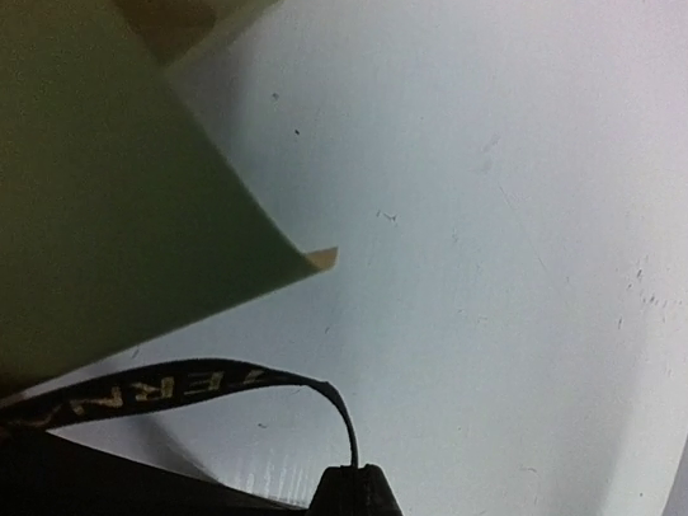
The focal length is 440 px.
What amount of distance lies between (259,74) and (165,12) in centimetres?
3.6

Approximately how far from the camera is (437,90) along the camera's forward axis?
0.496 ft

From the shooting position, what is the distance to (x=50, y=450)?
9.6cm

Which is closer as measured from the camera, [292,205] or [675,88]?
[292,205]

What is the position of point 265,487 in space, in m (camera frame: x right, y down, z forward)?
(-0.026, 0.074, 0.128)

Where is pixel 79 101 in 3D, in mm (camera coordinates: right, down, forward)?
(-74, -44, 102)

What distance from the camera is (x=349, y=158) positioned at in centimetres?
13.8

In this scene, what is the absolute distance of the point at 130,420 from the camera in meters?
0.110

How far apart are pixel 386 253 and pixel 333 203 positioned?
2.4 centimetres

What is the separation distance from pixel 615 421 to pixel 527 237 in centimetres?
13.9

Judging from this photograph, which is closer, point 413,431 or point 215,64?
point 215,64

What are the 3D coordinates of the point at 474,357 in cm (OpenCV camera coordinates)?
(5.0, 3.8, 16.0)

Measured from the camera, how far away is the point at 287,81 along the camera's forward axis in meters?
0.128

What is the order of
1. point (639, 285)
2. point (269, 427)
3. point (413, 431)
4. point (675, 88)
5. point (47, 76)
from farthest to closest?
point (675, 88)
point (639, 285)
point (413, 431)
point (269, 427)
point (47, 76)

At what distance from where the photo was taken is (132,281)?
4.23 inches

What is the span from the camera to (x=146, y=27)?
107 mm

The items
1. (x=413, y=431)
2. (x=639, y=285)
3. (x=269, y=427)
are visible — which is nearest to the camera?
(x=269, y=427)

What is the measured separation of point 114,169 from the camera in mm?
107

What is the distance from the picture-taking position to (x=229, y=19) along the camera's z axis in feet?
0.393

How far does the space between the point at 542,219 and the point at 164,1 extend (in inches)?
6.54

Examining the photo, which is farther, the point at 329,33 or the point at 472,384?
the point at 472,384

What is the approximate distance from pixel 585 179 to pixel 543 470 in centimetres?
14.5

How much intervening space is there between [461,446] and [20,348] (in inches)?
6.21
